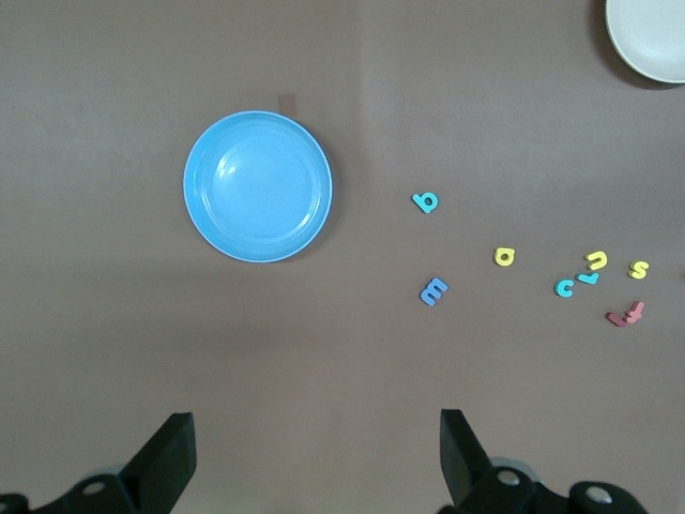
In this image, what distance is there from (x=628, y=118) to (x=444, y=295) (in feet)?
1.10

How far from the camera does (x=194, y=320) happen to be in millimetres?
604

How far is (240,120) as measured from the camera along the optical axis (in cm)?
54.0

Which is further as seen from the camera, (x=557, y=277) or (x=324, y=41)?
(x=557, y=277)

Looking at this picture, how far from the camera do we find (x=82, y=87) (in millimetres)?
554

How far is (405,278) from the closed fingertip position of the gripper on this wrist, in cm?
43.5

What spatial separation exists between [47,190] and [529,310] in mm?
702

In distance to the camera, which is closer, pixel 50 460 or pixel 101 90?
pixel 101 90

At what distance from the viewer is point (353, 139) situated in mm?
557

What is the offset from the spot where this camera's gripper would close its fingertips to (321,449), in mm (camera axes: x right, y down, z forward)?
(-27, 225, 470)

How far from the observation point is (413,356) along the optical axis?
23.84 inches

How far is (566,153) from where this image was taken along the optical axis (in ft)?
1.82

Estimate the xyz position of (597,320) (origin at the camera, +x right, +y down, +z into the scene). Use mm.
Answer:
(361, 84, 590)

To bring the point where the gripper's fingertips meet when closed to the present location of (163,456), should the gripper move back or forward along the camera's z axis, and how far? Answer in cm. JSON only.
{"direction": "back", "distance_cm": 4.1}

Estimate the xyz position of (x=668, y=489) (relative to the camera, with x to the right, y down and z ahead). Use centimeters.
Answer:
(49.3, 34.8, 63.1)

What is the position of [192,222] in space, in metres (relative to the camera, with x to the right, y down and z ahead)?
(-0.216, -0.056, 0.581)

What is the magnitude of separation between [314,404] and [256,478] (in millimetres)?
157

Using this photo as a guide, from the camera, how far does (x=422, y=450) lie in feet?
2.07

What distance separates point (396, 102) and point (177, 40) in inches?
11.83

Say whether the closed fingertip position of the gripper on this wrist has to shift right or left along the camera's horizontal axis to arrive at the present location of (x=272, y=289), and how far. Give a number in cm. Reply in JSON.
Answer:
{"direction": "left", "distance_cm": 9.5}

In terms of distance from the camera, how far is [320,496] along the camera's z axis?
64.8 cm

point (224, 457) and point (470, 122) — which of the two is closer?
point (470, 122)

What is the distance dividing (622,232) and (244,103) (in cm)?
54.6

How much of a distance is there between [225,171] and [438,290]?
33.7cm

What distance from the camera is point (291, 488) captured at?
647mm
